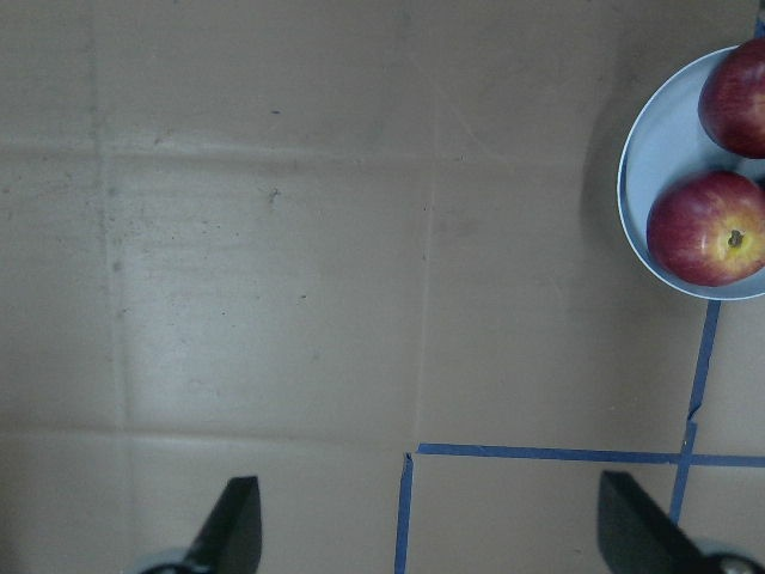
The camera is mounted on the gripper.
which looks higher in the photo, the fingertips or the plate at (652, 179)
The plate at (652, 179) is higher in the photo.
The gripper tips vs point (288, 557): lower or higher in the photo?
The gripper tips are higher in the photo.
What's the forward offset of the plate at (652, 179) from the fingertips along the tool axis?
Roughly 26.6 centimetres ahead of the tips.
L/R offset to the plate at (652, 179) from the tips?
Roughly 18.4 centimetres right.
